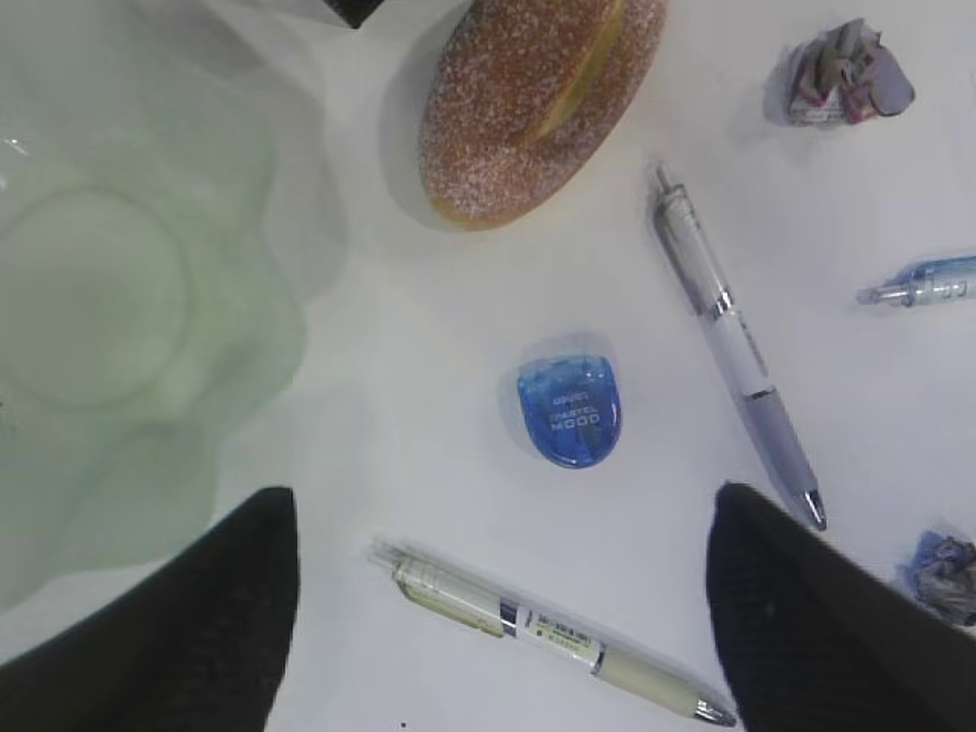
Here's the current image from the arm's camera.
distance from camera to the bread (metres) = 0.241
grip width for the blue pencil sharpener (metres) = 0.036
